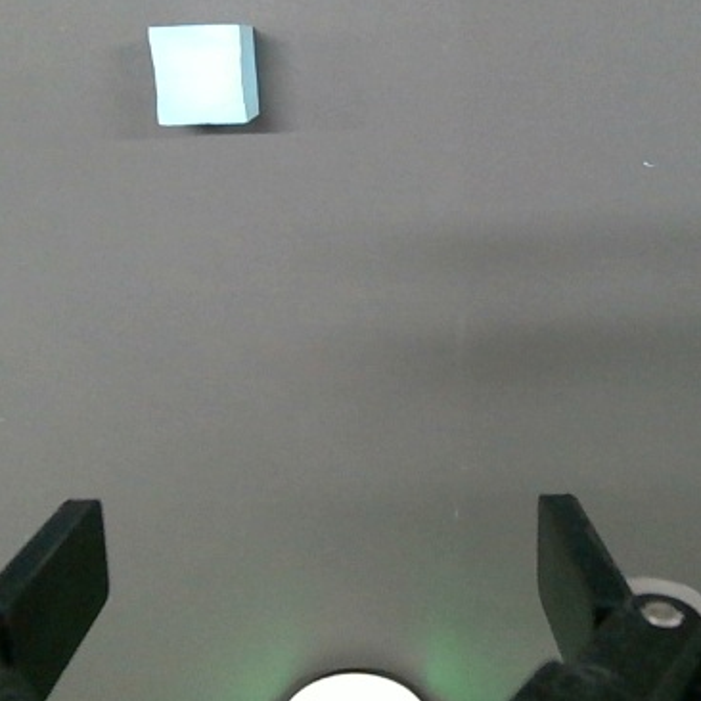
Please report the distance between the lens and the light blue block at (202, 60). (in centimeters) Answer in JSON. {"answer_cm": 47.7}
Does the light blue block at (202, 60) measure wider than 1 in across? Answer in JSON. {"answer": true}
